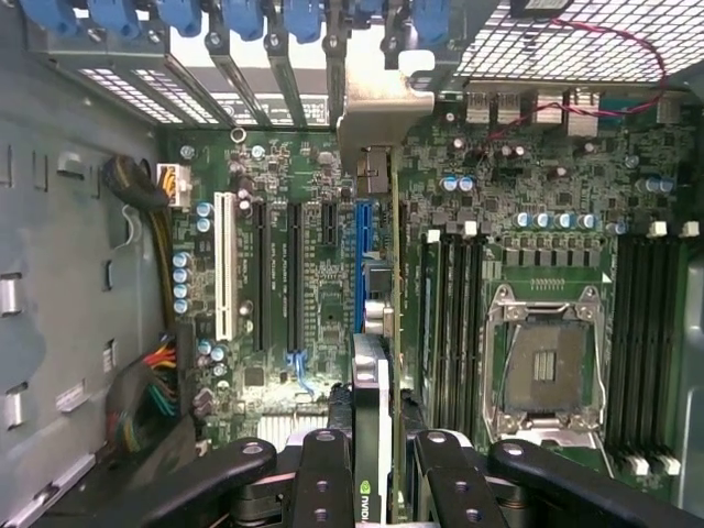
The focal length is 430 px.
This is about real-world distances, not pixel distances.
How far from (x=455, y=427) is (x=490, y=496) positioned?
0.203 metres

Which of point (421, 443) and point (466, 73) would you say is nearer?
point (421, 443)

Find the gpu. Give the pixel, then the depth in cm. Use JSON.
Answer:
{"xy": [371, 386], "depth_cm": 13.4}

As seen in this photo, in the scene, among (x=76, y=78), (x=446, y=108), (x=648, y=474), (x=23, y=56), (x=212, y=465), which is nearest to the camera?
(x=212, y=465)

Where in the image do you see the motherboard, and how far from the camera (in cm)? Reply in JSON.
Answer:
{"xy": [501, 220], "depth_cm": 26.5}

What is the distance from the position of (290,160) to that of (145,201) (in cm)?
8.9

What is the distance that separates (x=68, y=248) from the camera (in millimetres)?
174

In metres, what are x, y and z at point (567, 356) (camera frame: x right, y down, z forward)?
(0.136, 0.055, 0.271)

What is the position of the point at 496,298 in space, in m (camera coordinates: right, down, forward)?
(0.090, 0.018, 0.268)

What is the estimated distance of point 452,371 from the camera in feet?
0.886

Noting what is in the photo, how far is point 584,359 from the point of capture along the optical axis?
0.272m

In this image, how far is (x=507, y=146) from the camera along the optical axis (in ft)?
0.818

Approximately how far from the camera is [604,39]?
17.4 centimetres

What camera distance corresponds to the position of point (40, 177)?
156 mm

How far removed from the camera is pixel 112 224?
208 millimetres

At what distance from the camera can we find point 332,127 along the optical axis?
252 millimetres

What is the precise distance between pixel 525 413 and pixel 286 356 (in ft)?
0.507

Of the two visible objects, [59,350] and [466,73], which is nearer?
[59,350]

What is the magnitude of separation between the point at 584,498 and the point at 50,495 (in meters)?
0.179
